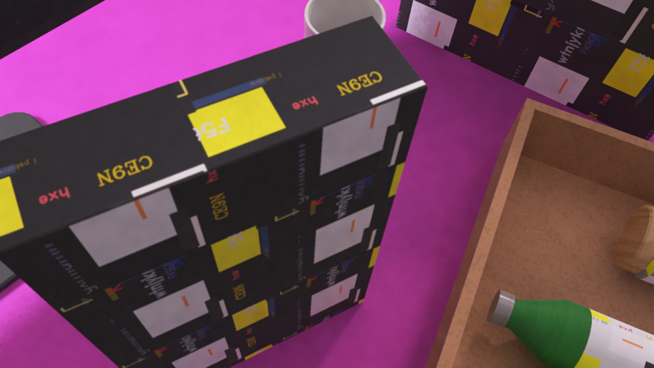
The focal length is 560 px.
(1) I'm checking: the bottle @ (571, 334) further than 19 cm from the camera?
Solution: Yes.
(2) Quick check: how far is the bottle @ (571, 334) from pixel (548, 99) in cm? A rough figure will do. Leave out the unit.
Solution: 31
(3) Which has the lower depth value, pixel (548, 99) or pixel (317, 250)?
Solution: pixel (317, 250)
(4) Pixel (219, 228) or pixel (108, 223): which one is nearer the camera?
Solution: pixel (108, 223)
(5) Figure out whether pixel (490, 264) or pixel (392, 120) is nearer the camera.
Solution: pixel (392, 120)
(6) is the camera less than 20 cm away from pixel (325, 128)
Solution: No.
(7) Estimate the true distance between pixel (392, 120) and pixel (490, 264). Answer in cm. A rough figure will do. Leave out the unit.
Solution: 31
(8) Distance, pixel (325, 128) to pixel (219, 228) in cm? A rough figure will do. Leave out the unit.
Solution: 7
